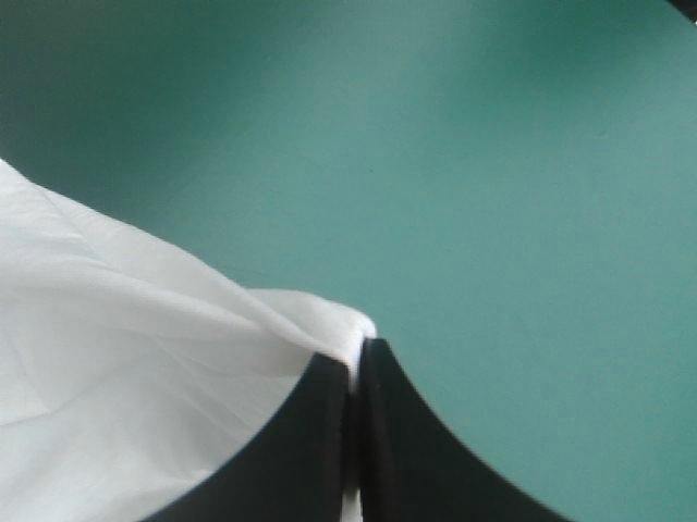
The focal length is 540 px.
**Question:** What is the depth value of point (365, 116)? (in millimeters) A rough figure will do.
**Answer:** approximately 345mm

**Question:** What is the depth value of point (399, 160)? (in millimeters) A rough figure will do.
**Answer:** approximately 344mm

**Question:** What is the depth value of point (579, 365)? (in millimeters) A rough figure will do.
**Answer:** approximately 347mm

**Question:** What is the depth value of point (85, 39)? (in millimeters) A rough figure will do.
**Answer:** approximately 308mm

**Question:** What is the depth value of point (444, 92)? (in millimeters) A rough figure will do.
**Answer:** approximately 365mm

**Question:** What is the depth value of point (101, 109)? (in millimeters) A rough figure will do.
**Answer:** approximately 302mm

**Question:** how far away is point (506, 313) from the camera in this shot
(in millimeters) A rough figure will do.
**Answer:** approximately 341mm

